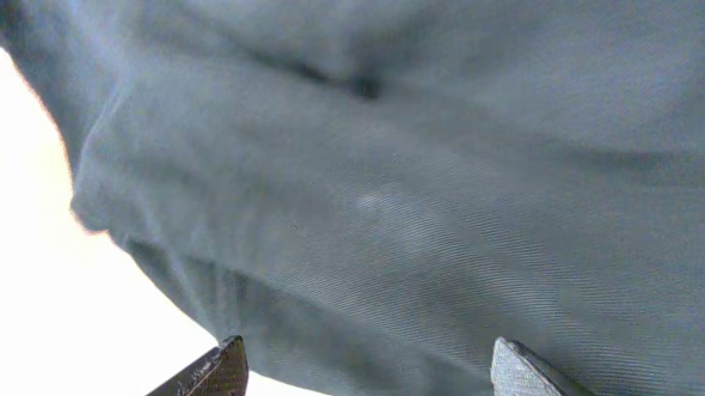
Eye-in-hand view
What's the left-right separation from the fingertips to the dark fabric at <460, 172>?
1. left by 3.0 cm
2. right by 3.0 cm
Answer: 2
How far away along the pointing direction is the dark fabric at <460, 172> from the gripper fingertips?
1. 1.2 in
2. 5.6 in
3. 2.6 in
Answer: 3
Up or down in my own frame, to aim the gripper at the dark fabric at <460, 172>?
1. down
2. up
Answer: 2
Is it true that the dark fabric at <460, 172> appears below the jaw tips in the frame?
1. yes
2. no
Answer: 2
